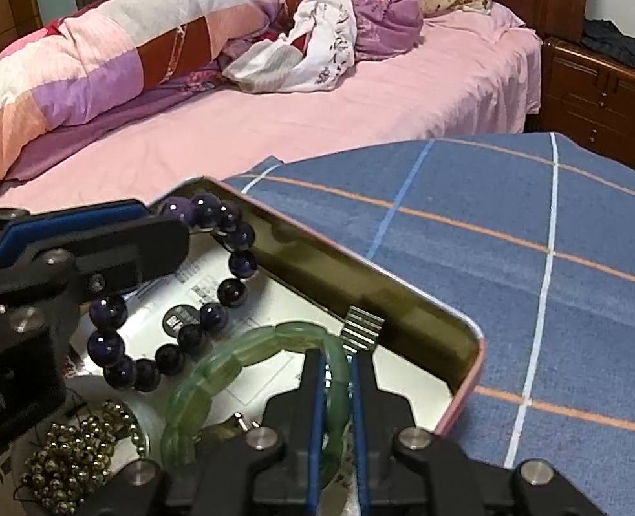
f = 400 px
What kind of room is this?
It is a bedroom, with a bed behind the work surface.
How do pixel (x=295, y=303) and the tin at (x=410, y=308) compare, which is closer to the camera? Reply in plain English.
Pretty sure it's the tin at (x=410, y=308).
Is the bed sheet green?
No, it's pink.
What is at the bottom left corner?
A round container of small shiny beads.
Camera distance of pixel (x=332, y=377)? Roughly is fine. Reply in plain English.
The camera is 113 millimeters from pixel (x=332, y=377).
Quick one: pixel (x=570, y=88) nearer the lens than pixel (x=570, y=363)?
no
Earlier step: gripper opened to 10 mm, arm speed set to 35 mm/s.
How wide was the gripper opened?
10 mm
